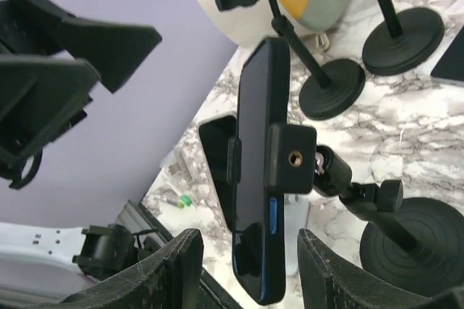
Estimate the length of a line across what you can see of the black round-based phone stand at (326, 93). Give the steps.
True size ≈ 10.8 cm
Opposite edges: (304, 113), (359, 65)
Apparent size = √((359 − 304)² + (113 − 65)²) = 73 px
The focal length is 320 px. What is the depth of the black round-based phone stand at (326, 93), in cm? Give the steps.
Distance = focal length × true size / apparent size = 320 × 10.8 / 73 = 47.3 cm
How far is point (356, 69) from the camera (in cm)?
47.6
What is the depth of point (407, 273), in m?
0.310
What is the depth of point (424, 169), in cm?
36.0
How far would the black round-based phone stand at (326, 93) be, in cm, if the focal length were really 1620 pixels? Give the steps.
Distance = focal length × true size / apparent size = 1620 × 10.8 / 73 = 239.7 cm
